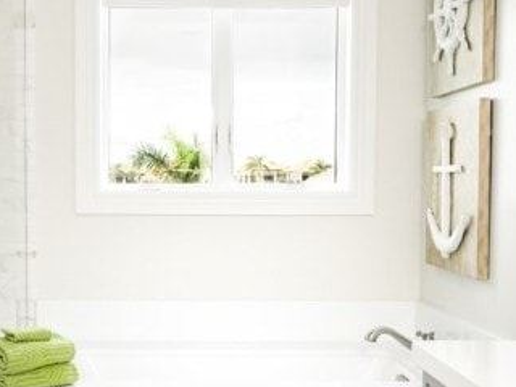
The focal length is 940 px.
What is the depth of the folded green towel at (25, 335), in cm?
322.3
